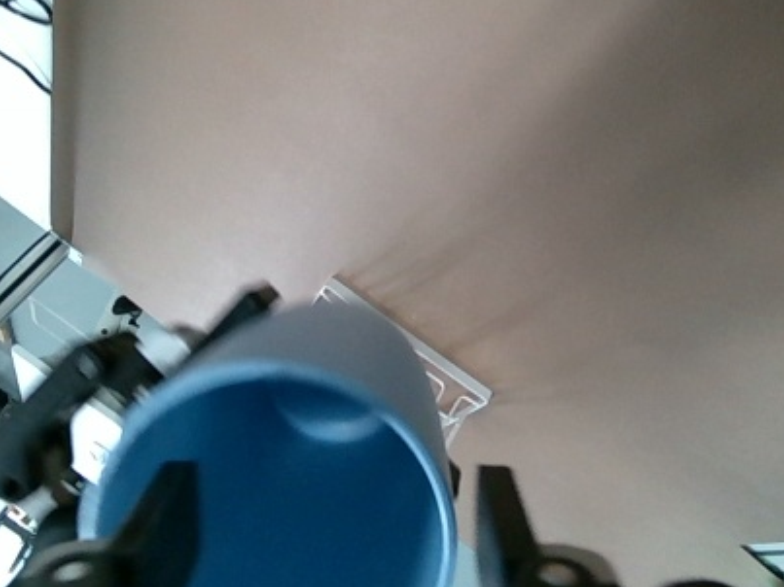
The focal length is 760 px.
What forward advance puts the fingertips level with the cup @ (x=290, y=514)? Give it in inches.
1.7 inches
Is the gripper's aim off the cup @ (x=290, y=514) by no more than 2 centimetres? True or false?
false
